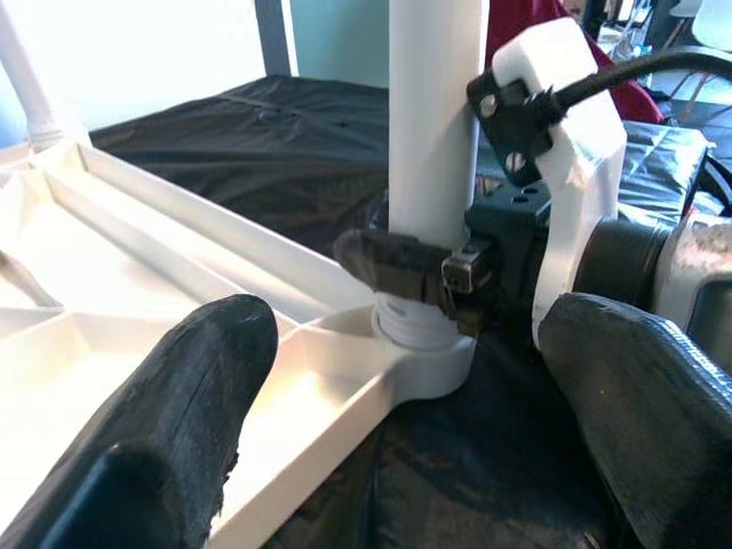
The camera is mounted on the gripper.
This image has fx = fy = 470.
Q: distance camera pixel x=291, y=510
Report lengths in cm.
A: Roughly 18.3 cm
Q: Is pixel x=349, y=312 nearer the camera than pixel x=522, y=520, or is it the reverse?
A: Pixel x=522, y=520
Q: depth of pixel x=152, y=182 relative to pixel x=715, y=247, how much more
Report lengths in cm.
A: Roughly 22.3 cm
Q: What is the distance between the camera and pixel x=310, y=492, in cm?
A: Roughly 19.0 cm
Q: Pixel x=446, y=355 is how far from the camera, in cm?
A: Roughly 21.3 cm
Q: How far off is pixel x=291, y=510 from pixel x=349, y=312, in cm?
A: Roughly 9.0 cm
